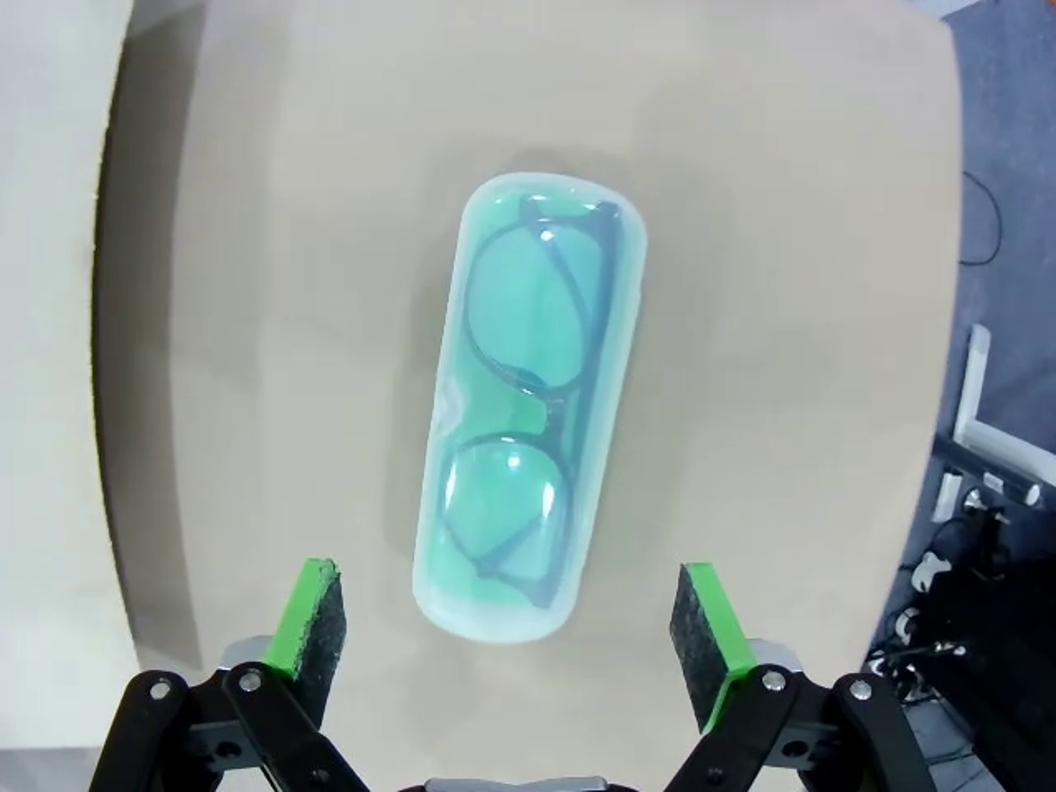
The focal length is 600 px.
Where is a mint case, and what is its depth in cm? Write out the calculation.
Position in the image: (528, 398)
Opposite edges: (434, 395), (615, 423)
Apparent size = √((615 − 434)² + (423 − 395)²) = 183 px
Actual size ≈ 7.1 cm
Distance = focal length × actual size / apparent size = 600 × 7.1 / 183 = 23.3 cm
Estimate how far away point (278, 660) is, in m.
0.091
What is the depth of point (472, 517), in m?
0.230
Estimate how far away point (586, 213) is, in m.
0.206
